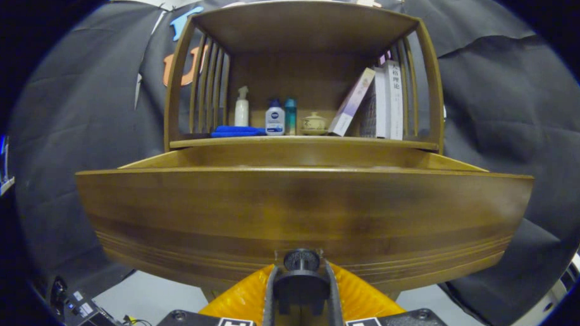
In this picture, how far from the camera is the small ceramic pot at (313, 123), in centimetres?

59.3cm

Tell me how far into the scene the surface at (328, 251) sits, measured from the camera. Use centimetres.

13.4cm

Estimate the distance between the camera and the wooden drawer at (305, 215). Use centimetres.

13.1cm

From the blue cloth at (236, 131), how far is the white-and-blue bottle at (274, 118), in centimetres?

14.5cm

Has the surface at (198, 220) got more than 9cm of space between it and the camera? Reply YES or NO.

YES

